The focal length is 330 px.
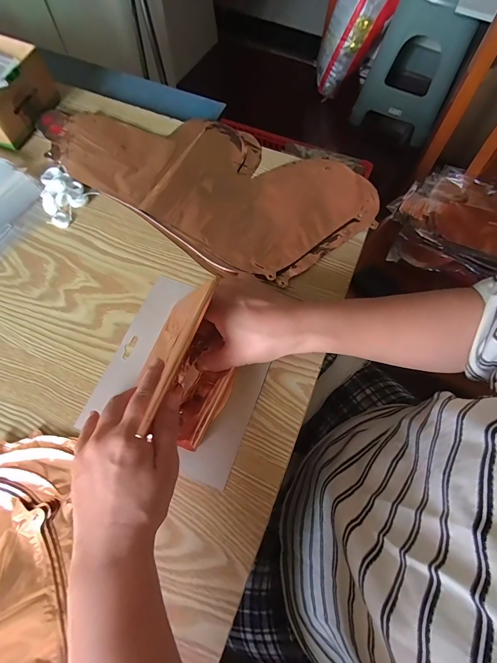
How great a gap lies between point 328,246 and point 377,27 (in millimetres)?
1871

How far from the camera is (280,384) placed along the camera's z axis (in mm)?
352

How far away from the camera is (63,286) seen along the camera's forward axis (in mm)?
397

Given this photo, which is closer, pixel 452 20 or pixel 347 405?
pixel 347 405

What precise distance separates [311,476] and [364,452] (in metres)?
0.078

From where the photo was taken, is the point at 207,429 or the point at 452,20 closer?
the point at 207,429

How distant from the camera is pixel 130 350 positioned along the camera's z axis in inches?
14.40

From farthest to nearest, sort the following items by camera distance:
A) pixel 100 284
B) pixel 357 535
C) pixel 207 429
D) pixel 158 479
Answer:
1. pixel 100 284
2. pixel 207 429
3. pixel 357 535
4. pixel 158 479

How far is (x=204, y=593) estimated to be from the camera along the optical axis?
284mm

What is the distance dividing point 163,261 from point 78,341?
0.138 meters

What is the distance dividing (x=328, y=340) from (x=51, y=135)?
49.8 cm

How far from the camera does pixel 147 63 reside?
1.049 m

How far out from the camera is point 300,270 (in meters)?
0.404

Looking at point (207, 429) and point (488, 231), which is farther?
point (488, 231)

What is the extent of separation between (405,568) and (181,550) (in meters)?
0.186

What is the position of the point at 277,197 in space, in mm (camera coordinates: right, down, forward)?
(39, -183, 447)

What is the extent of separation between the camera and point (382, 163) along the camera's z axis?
1.811 metres

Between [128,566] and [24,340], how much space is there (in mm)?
275

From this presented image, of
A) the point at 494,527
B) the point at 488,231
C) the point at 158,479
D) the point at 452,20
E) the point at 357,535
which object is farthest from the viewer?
the point at 452,20

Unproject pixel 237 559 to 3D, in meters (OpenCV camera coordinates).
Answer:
(-0.010, 0.203, 0.293)

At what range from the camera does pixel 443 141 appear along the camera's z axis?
3.118 ft

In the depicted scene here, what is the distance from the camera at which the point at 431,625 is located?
7.55 inches

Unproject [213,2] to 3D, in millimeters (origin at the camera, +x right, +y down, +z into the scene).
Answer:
(-201, -1900, 1894)
